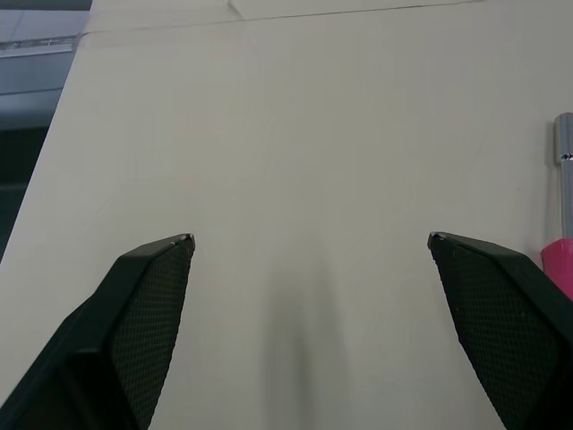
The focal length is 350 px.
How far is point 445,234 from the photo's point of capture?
95mm

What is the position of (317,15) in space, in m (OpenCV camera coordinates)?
(0.026, -0.163, 0.275)

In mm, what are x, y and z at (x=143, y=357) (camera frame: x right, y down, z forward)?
(-27, 27, 67)

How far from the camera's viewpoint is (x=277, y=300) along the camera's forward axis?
6.33 inches

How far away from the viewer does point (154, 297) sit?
0.07m

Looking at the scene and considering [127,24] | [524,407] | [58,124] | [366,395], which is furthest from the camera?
[127,24]

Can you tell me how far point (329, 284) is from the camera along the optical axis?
16.3cm

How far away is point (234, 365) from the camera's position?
0.481ft

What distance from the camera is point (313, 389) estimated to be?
5.57 inches

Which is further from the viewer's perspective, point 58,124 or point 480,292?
point 58,124

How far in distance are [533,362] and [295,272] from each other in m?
0.11

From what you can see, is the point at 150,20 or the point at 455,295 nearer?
the point at 455,295

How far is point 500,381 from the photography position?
2.74 inches

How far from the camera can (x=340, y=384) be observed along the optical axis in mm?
141

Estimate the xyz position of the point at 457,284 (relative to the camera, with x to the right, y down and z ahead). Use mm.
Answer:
(43, 16, 87)

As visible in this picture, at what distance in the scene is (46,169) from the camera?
21.4 centimetres

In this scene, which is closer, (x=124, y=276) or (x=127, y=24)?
(x=124, y=276)

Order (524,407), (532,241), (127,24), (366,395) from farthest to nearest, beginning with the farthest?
(127,24) → (532,241) → (366,395) → (524,407)

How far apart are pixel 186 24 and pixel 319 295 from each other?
24.9 centimetres

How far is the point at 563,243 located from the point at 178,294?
0.16 metres

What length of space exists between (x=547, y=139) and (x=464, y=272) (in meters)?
0.17

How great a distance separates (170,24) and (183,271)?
267mm

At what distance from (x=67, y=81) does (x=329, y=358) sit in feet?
0.87
